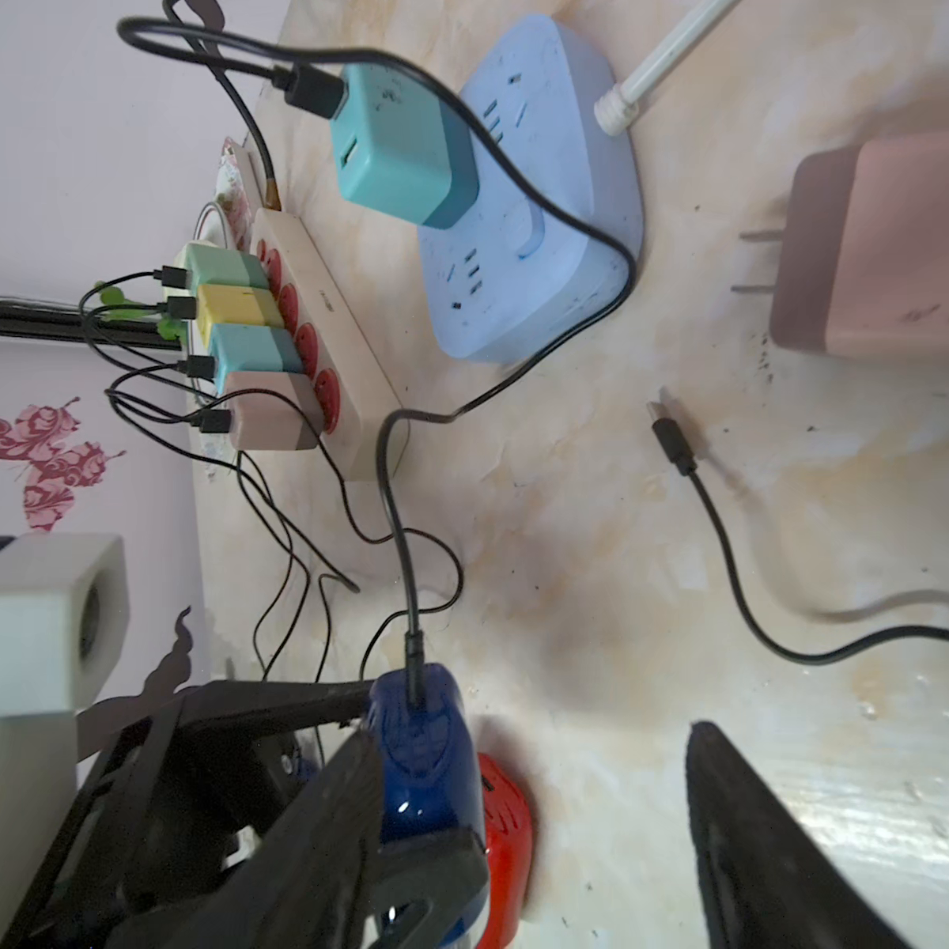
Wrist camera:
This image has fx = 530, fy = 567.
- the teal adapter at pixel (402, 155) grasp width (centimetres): 5.2
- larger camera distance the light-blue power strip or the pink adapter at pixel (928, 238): light-blue power strip
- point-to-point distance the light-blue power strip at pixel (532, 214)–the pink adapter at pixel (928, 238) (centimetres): 11.4
